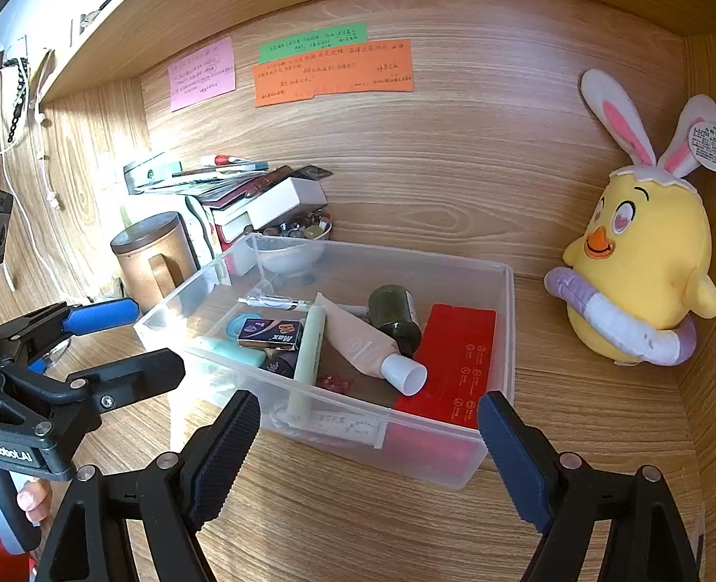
What's the depth of the brown lidded mug at <154, 255> in this frame in inches? Just the number.
Answer:
10.9
Compared with the Max staple box at <269, 334>, is the red flat pack at <462, 362> closer to the camera? Return a boolean.
Answer:
True
Let me know the depth of the dark green jar at <396, 313>. I need it in inches. Just the number.
Answer:
9.6
Which is the more faraway one, the spot at pixel <584, 283> or the spot at pixel <545, 309>?
Answer:
spot at pixel <545, 309>
Distance of the yellow chick plush at <638, 280> from the lens in inches? Just the number.
Answer:
6.4
which one is more distant the spot at pixel <240, 97> or the pink tube at <363, 349>
Answer:
spot at pixel <240, 97>
Which sits in front relative to the camera, the spot at pixel <182, 95> or the spot at pixel <253, 338>?
Answer:
spot at pixel <253, 338>
Are the camera and the spot at pixel <543, 284> less than 20 inches apart? Return a boolean.
Answer:
True
